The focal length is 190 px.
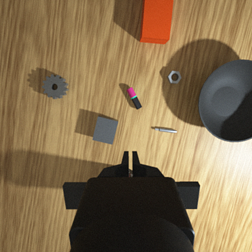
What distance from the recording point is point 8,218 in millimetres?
465

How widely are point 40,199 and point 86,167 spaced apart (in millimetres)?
138

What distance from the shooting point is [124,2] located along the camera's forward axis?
1.312ft

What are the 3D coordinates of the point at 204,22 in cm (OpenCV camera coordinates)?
(17.1, -22.5, 41.5)

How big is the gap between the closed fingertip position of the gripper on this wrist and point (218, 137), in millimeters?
289

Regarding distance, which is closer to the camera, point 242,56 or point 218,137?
point 218,137

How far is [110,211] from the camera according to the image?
102 millimetres

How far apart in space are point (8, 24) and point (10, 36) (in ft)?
0.081

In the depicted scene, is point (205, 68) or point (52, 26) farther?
point (205, 68)

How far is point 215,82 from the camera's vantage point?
42.7 centimetres

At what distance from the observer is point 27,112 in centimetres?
42.6

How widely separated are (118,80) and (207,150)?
270 mm

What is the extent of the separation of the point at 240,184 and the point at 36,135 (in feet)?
1.682

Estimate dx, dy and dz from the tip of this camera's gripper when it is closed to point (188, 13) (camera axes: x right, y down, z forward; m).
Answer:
(0.128, -0.276, 0.223)

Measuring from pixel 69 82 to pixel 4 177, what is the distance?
10.74 inches

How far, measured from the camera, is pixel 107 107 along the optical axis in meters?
0.434

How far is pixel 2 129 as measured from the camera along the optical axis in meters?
0.430

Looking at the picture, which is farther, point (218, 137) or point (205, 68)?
point (205, 68)

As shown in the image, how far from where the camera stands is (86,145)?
44.5 cm

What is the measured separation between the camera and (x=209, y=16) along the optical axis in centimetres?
41.3

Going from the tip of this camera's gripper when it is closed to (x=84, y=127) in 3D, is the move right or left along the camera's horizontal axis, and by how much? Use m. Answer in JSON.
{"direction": "left", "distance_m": 0.100}

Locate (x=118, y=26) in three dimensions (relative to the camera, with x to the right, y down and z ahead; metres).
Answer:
(-0.015, -0.212, 0.407)

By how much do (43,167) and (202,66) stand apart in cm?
43.4

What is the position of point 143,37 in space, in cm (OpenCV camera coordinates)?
(3.5, -17.6, 38.0)
